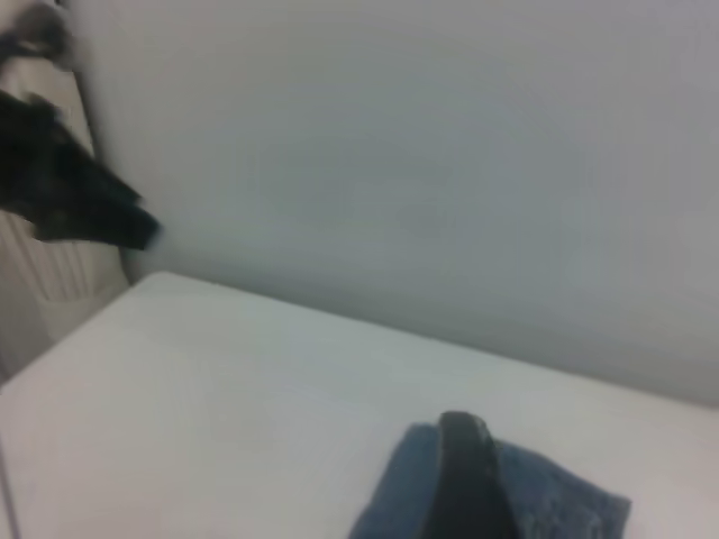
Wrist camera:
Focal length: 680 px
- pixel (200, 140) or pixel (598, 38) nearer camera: Pixel (598, 38)
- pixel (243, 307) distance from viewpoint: 113.1 cm
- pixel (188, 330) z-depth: 109.3 cm
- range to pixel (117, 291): 132.0 cm
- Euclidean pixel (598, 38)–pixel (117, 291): 96.3 cm
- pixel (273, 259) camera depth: 116.3 cm
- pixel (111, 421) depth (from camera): 94.0 cm
